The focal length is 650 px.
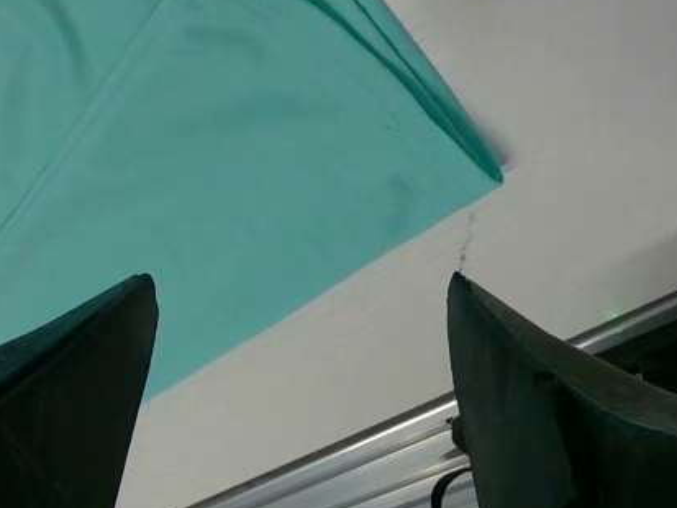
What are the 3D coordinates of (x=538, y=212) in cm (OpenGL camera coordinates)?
(8.2, 1.8, -26.7)

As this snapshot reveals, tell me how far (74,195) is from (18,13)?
85mm

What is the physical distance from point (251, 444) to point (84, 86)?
0.771 ft

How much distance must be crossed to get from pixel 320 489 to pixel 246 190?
22.1 cm

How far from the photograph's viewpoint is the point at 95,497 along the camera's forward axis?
0.112 meters

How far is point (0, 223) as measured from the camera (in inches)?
12.19

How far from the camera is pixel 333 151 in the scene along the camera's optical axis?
260 mm

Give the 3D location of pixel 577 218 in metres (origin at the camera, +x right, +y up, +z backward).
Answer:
(0.098, 0.015, -0.266)

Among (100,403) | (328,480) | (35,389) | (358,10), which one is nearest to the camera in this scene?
(35,389)

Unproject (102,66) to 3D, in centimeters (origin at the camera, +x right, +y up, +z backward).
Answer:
(-9.4, 7.5, -25.0)

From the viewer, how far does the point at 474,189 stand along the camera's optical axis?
26.2 centimetres

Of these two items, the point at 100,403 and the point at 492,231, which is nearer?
the point at 100,403

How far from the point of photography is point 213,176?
0.276m

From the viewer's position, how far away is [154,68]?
24.8cm

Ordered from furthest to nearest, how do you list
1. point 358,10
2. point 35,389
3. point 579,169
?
point 579,169 > point 358,10 > point 35,389

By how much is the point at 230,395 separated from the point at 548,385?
0.994 feet

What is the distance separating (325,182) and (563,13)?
0.365 feet

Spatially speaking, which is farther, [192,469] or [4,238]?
[192,469]

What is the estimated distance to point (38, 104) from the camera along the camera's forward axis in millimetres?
265

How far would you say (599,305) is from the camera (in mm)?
292

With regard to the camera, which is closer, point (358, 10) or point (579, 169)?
point (358, 10)

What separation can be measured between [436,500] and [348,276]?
0.150 m

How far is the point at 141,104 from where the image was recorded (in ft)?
0.847
